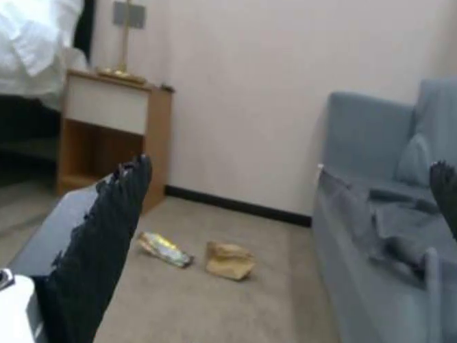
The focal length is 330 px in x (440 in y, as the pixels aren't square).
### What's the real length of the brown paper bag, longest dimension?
Roughly 167 millimeters.

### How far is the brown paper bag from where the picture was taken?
Roughly 1165 millimeters.

